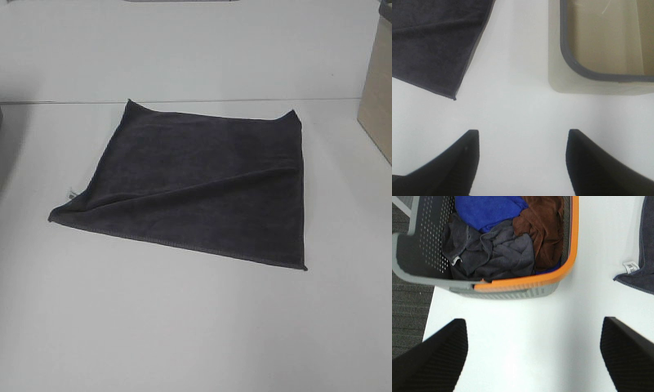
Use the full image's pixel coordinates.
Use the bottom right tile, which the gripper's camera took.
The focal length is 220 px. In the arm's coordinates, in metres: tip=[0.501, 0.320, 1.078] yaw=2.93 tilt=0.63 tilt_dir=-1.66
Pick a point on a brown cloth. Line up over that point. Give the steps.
Brown cloth: pixel (541, 223)
Spot straight below the gripper: (543, 333)
Error right in the image ≈ -0.004 m
Error up in the image ≈ 0.212 m
Image right, in the arm's axes = (cos(yaw), sin(yaw)) = (cos(2.93), sin(2.93)) = (-0.978, 0.210)
Image up, in the arm's axes = (-sin(yaw), cos(yaw)) = (-0.210, -0.978)
Move = error right · image right + error up · image up = -0.004 · (-0.978, 0.210) + 0.212 · (-0.210, -0.978) = (-0.041, -0.208) m
Target = tip + move = (0.501, 0.320) + (-0.041, -0.208) = (0.460, 0.112) m
Length of the move = √((-0.041)² + (-0.208)²) = 0.212 m
Lined up before moving (within 0.02 m)? 0.212 ≥ 0.02, so no
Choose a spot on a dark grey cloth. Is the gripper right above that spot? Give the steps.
Dark grey cloth: pixel (490, 252)
Spot straight below the gripper: (543, 333)
Error right in the image ≈ -0.105 m
Error up in the image ≈ 0.156 m
Image right, in the arm's axes = (cos(yaw), sin(yaw)) = (cos(2.93), sin(2.93)) = (-0.978, 0.210)
Image up, in the arm's axes = (-sin(yaw), cos(yaw)) = (-0.210, -0.978)
Move = error right · image right + error up · image up = -0.105 · (-0.978, 0.210) + 0.156 · (-0.210, -0.978) = (0.070, -0.175) m
Target = tip + move = (0.501, 0.320) + (0.070, -0.175) = (0.571, 0.145) m
Length of the move = √(0.070² + (-0.175)²) = 0.188 m
Lined up (within 0.02 m)? 0.188 ≥ 0.02, so no
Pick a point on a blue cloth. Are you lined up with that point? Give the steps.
Blue cloth: pixel (487, 203)
Spot straight below the gripper: (543, 333)
Error right in the image ≈ -0.120 m
Error up in the image ≈ 0.271 m
Image right, in the arm's axes = (cos(yaw), sin(yaw)) = (cos(2.93), sin(2.93)) = (-0.978, 0.210)
Image up, in the arm's axes = (-sin(yaw), cos(yaw)) = (-0.210, -0.978)
Move = error right · image right + error up · image up = -0.120 · (-0.978, 0.210) + 0.271 · (-0.210, -0.978) = (0.060, -0.290) m
Target = tip + move = (0.501, 0.320) + (0.060, -0.290) = (0.561, 0.030) m
Length of the move = √(0.060² + (-0.290)²) = 0.296 m
Lined up (within 0.02 m)? 0.296 ≥ 0.02, so no
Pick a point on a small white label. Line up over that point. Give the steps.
Small white label: pixel (631, 266)
Spot straight below the gripper: (543, 333)
Error right in the image ≈ 0.186 m
Error up in the image ≈ 0.140 m
Image right, in the arm's axes = (cos(yaw), sin(yaw)) = (cos(2.93), sin(2.93)) = (-0.978, 0.210)
Image up, in the arm's axes = (-sin(yaw), cos(yaw)) = (-0.210, -0.978)
Move = error right · image right + error up · image up = 0.186 · (-0.978, 0.210) + 0.140 · (-0.210, -0.978) = (-0.211, -0.098) m
Target = tip + move = (0.501, 0.320) + (-0.211, -0.098) = (0.290, 0.222) m
Length of the move = √((-0.211)² + (-0.098)²) = 0.233 m
Lined up before moving (within 0.02 m)? 0.233 ≥ 0.02, so no
